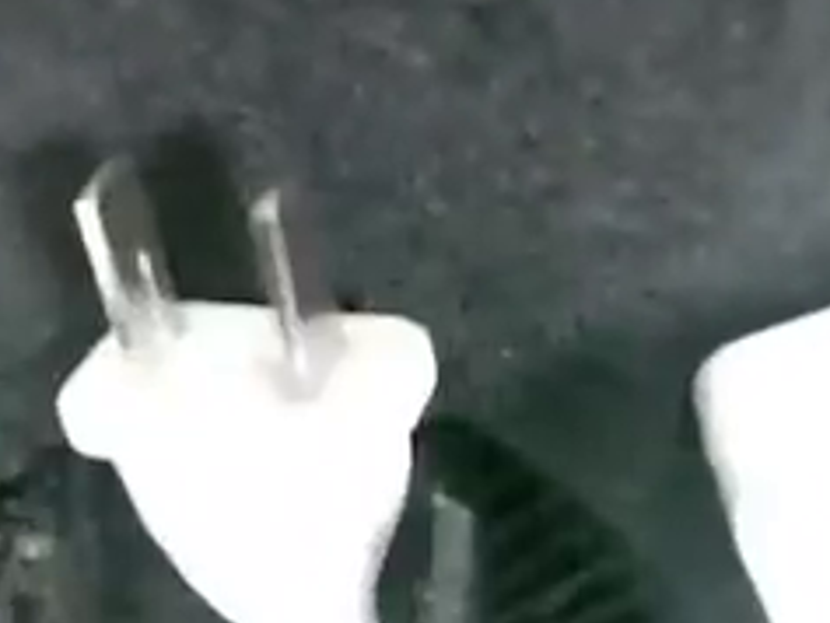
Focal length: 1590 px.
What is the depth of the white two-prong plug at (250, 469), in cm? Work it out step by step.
Physical size ≈ 2.5 cm
Endpoints: (74, 446), (404, 489)
Apparent size = √((404 - 74)² + (489 - 446)²) = 333 px
Distance = focal length × physical size / apparent size = 1590 × 2.5 / 333 = 11.9 cm
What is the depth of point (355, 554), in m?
0.115
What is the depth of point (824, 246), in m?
0.112
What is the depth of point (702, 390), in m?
0.116
